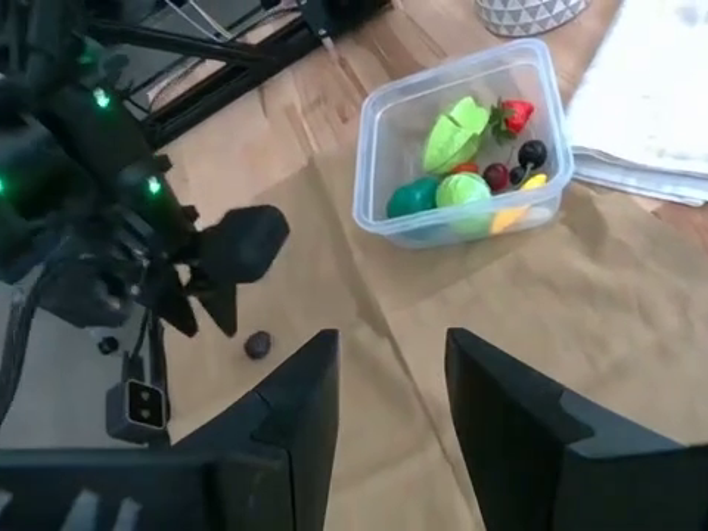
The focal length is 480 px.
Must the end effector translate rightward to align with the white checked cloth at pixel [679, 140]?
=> yep
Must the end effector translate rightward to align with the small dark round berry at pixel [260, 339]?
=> nope
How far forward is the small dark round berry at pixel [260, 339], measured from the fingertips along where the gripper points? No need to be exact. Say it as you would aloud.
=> twelve inches
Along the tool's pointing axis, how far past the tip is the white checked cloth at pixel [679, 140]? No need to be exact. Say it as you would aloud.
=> eleven inches
